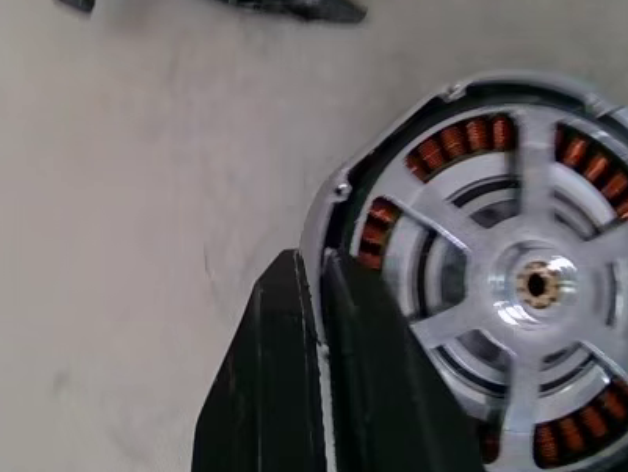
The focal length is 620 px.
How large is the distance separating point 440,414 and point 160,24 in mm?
157

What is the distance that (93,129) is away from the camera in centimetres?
18.0

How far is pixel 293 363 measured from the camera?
7.4cm

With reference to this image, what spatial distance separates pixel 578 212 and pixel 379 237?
3.6 cm

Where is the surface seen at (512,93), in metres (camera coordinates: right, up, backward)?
(0.037, 0.027, -0.119)

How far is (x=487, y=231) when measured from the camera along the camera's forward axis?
0.370 ft

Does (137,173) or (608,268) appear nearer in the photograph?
(608,268)

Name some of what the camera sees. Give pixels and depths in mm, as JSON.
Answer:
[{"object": "housing", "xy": [528, 292], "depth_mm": 113}]

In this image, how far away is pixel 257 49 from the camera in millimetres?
183

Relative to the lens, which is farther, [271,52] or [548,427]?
[271,52]

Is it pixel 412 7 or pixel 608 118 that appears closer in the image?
pixel 608 118

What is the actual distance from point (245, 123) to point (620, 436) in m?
0.12

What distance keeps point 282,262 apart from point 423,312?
0.03 metres

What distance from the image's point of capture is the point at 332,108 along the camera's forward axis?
17.7 cm

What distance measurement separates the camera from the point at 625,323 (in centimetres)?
11.5

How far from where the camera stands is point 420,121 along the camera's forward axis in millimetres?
116

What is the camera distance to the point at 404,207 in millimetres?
112

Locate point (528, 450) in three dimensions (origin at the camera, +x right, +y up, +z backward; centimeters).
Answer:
(3.5, -3.5, -11.0)
